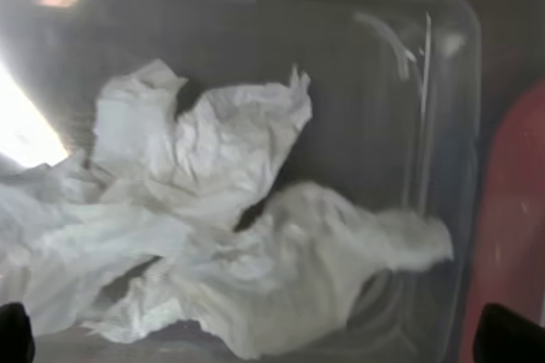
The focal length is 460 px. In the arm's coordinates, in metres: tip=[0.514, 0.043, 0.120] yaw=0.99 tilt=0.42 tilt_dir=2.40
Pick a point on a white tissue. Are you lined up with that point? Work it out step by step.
White tissue: at (264, 283)
Going straight down, the gripper lands at: (238, 240)
Error right in the image ≈ 0.011 m
Error up in the image ≈ -0.019 m
Image right, in the arm's axes = (cos(yaw), sin(yaw)) = (cos(0.99), sin(0.99)) = (0.549, 0.836)
Image up, in the arm's axes = (-sin(yaw), cos(yaw)) = (-0.836, 0.549)
Move = error right * image right + error up * image up = 0.011 * (0.549, 0.836) + (-0.019) * (-0.836, 0.549) = (0.022, -0.001) m
Target = tip + move = (0.514, 0.043) + (0.022, -0.001) = (0.536, 0.042) m
Distance to move = sqrt(0.022^2 + (-0.001)^2) = 0.022 m
Lined up (within 0.02 m)? 0.022 >= 0.02, so no
